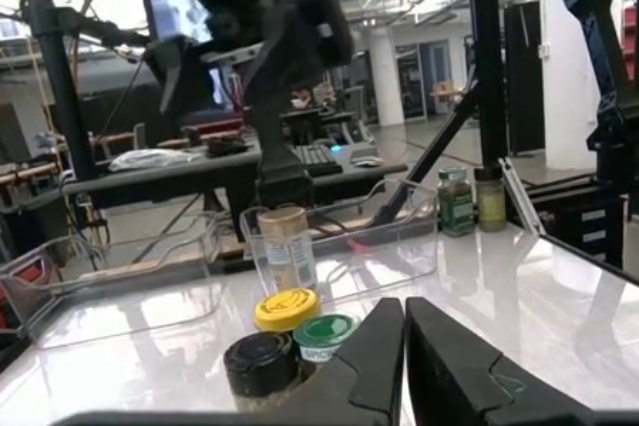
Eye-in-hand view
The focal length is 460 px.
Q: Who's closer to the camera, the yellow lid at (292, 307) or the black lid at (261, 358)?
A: The black lid
